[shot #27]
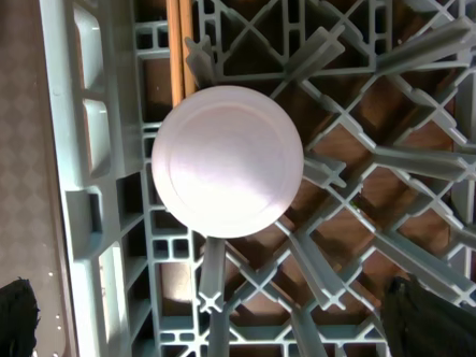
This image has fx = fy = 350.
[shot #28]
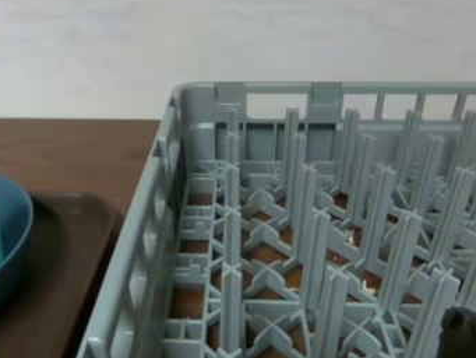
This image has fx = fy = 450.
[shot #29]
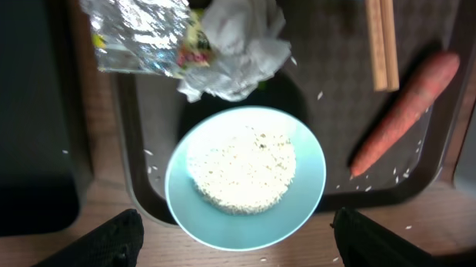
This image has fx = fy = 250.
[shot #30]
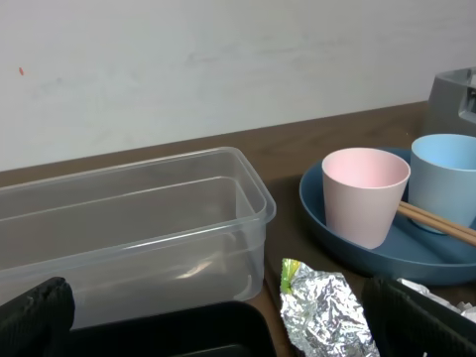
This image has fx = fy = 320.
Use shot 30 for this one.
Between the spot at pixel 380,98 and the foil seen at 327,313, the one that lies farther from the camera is the spot at pixel 380,98.
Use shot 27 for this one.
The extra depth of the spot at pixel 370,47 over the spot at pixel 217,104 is 8.6 cm.
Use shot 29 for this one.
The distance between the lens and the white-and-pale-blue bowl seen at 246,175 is 21.5 cm.
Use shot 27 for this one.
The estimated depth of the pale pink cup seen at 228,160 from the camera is 12.7 cm.
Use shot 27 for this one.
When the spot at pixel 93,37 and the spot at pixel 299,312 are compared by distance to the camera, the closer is the spot at pixel 93,37.
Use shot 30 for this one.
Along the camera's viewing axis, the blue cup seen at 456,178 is 29.3 cm out.
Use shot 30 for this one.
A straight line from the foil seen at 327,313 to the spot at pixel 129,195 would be 22.0 cm long.
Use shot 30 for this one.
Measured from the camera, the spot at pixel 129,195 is 33.6 cm away.
